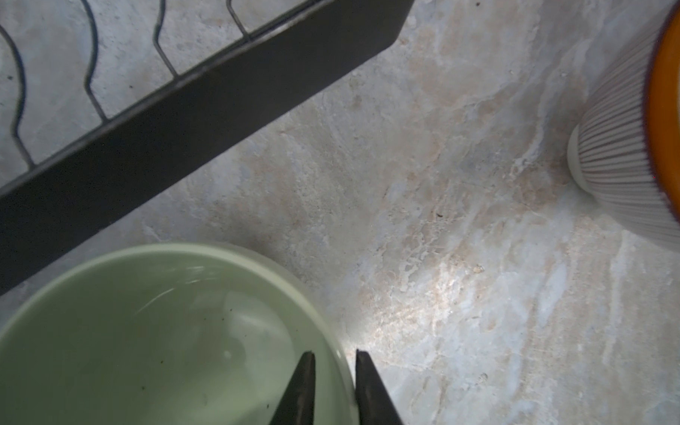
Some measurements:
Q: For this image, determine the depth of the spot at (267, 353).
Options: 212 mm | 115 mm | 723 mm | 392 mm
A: 115 mm
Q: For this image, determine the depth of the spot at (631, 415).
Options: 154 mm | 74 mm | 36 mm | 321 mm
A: 154 mm
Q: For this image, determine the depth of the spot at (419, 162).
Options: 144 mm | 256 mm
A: 144 mm
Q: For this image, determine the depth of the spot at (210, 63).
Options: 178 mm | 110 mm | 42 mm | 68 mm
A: 68 mm
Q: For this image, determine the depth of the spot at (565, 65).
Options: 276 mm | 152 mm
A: 152 mm
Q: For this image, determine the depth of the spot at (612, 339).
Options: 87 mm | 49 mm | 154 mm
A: 154 mm
